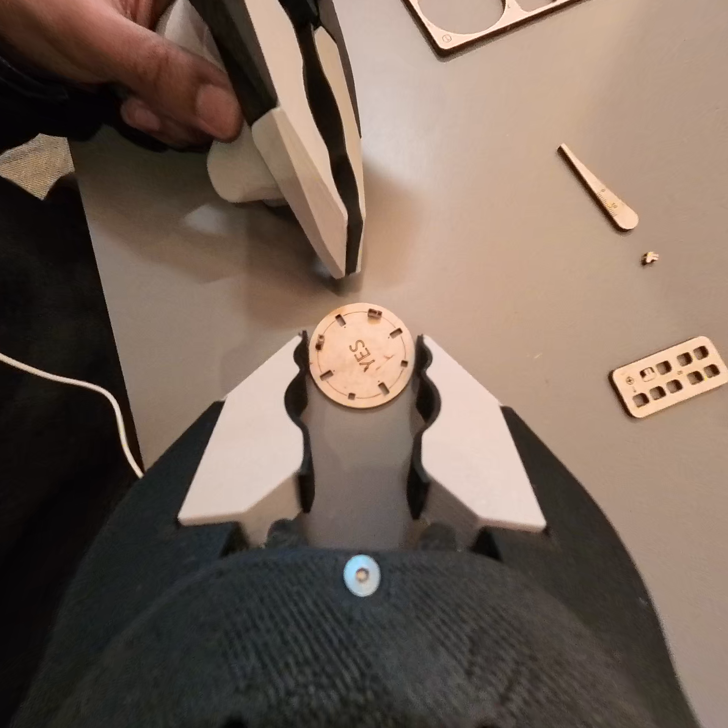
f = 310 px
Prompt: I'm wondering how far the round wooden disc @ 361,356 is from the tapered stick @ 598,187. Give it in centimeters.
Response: 15.8

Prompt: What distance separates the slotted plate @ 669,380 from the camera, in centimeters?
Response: 14.9

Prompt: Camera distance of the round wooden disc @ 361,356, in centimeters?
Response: 15.2

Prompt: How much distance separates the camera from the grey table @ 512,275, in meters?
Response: 0.161

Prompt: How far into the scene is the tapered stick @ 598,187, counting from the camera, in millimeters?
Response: 165

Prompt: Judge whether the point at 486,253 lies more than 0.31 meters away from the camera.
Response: no

